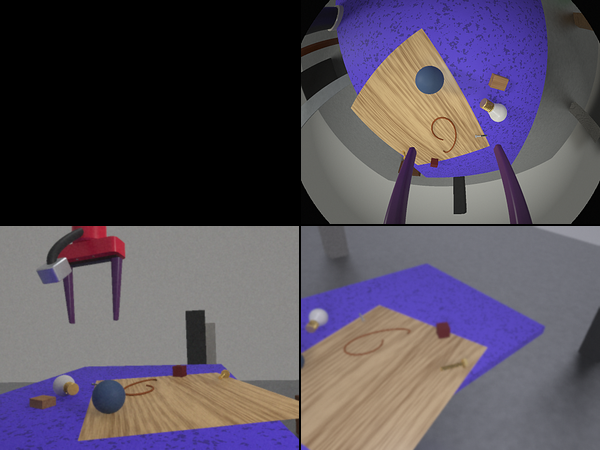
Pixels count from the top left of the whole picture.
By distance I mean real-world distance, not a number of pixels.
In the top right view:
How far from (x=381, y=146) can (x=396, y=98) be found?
2.376 metres

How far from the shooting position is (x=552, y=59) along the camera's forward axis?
79.0 cm

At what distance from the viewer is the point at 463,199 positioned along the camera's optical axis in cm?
121.2

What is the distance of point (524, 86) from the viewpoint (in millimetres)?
221

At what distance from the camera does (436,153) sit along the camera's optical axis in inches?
15.53

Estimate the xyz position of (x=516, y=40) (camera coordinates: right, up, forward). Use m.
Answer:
(0.146, 0.160, 0.155)

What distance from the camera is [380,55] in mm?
176

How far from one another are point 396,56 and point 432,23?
0.105m

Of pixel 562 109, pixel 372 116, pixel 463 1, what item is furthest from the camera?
pixel 562 109

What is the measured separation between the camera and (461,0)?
0.372ft

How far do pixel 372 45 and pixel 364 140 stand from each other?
275.9cm

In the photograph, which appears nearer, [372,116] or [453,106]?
[453,106]

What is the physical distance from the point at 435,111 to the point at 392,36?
217 millimetres

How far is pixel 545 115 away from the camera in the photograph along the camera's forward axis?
137.7 cm

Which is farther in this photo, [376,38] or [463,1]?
[376,38]

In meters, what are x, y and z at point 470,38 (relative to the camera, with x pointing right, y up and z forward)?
(0.040, 0.147, 0.165)

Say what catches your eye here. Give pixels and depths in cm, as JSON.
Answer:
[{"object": "bulb", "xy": [493, 109], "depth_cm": 22.2}, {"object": "block", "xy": [498, 82], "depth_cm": 20.3}, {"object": "bolt", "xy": [480, 136], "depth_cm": 32.0}, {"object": "ball", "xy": [429, 80], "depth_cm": 16.5}]

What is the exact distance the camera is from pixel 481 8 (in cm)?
12.1
